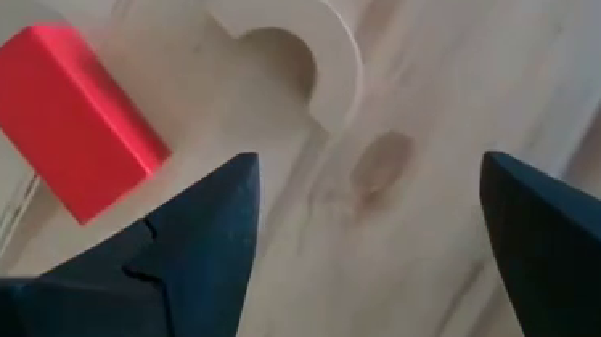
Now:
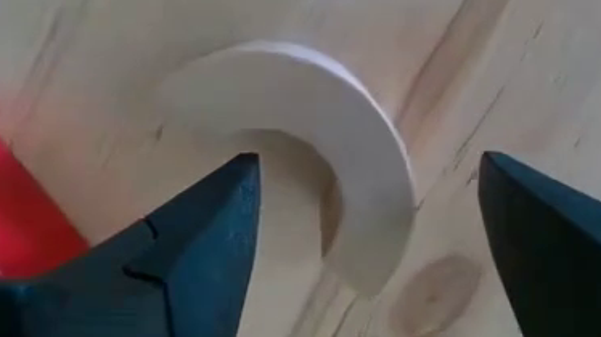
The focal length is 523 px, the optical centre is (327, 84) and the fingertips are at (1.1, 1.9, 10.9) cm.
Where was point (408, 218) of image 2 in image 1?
[362, 104]
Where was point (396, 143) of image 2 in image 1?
[354, 51]
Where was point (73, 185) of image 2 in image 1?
[138, 81]
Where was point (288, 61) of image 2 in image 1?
out of view
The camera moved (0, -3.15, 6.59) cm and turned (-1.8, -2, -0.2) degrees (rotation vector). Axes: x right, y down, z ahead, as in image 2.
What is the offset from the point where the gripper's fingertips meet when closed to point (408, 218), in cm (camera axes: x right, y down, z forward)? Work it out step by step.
Same point in image 1: (362, 104)
Lens distortion: small
Without the rotation = (362, 104) rotated by (1.8, 2, 0.2) degrees = (380, 88)
Parallax in y = 88 − 218 = -130 px
Pixels from centre = 88 − 84 = 4 px
Depth = (focal length × move down − pixels from centre × move ahead) ÷ parallax = (523 × (-3.15) − 4 × 6.59) ÷ (-130) = (-1647.45 − 26.36) ÷ (-130) = -1673.81 ÷ (-130) = 12.9 cm
Right of the camera = (x − centre x) × depth ÷ focal length = (408 − 327) × 12.9 ÷ 523 = 2.0 cm
Down from the camera = (y − centre y) × depth ÷ focal length = (218 − 84) × 12.9 ÷ 523 = 3.3 cm
Offset = (right, down, depth) − fingertips = (2.0, 3.3, 12.9) − (1.1, 1.9, 10.9) = (0.9, 1.4, 2.0) cm
Would closing now pinch that exact spot? no
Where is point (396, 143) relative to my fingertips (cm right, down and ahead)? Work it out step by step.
Same point in image 1: (354, 51)
Lens distortion: small
Without the rotation = (354, 51) rotated by (1.8, 2, 0.2) degrees = (373, 34)
Parallax in y = 34 − 143 = -109 px
Pixels from centre = 34 − 84 = -50 px
Depth = (focal length × move down − pixels from centre × move ahead) ÷ parallax = (523 × (-3.15) − (-50) × 6.59) ÷ (-109) = (-1647.45 − (-329.5)) ÷ (-109) = -1317.95 ÷ (-109) = 12.1 cm
Right of the camera = (x − centre x) × depth ÷ focal length = (396 − 327) × 12.1 ÷ 523 = 1.6 cm
Down from the camera = (y − centre y) × depth ÷ focal length = (143 − 84) × 12.1 ÷ 523 = 1.4 cm
Offset = (right, down, depth) − fingertips = (1.6, 1.4, 12.1) − (1.1, 1.9, 10.9) = (0.5, -0.5, 1.2) cm
Would closing now pinch that exact spot? maybe
